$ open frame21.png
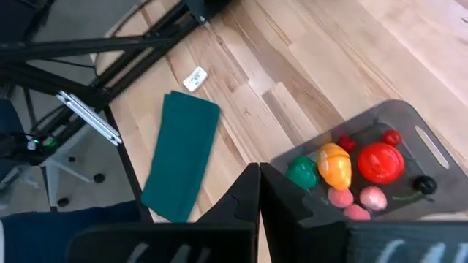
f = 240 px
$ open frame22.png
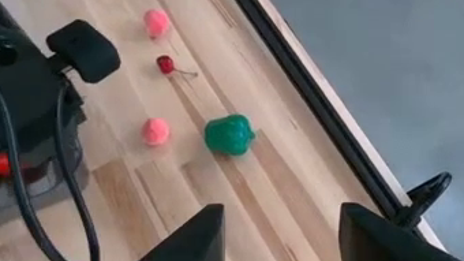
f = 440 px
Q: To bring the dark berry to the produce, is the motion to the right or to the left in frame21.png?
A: Left
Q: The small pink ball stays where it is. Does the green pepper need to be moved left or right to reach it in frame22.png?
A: Left
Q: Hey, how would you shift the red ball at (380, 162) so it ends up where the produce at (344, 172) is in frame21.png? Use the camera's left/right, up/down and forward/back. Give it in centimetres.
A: Left: 4.4 cm, down: 1.4 cm, forward: 1.0 cm
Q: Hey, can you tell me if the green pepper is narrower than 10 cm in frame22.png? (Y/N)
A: Y
